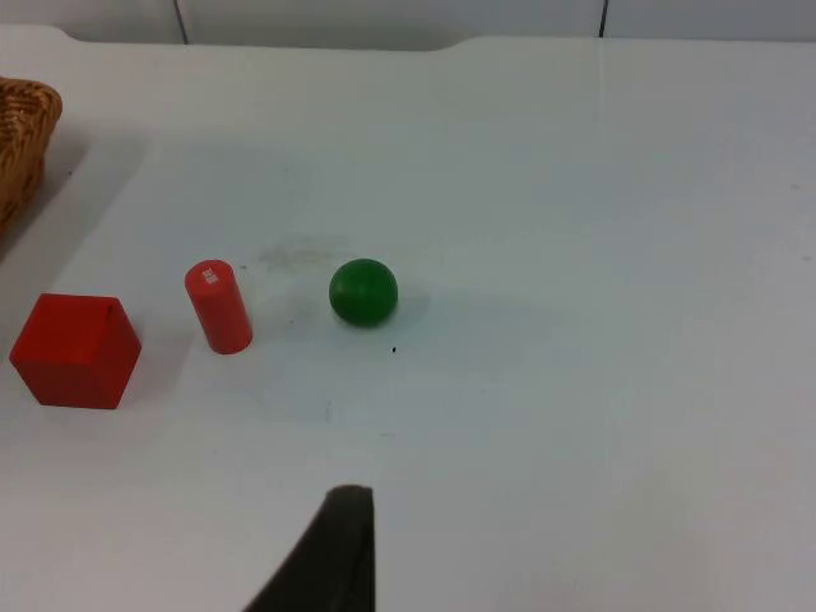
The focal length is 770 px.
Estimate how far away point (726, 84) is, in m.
0.668
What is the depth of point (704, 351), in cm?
48.7
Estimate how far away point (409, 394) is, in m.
0.475
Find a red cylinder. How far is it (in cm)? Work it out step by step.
Location: (211, 283)
Edges: (196, 314), (241, 299)
Span in pixels = √((241 − 196)² + (314 − 299)²) = 47 px
True span ≈ 2.8 cm
Depth = focal length × true span / span in pixels = 770 × 2.8 / 47 = 45.9 cm
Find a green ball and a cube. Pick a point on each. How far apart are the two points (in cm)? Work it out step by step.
Green ball: at (364, 286), depth ≈ 48.9 cm
Cube: at (74, 353), depth ≈ 44.7 cm
Difference in the image plane ≈ 16.8 cm
Depth difference = 48.9 − 44.7 = 4.2 cm
Distance = √(difference in the image plane² + depth difference²) = √(16.8² + 4.2²) = 17.3 cm
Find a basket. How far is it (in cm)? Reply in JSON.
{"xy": [29, 105], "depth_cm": 58.2}
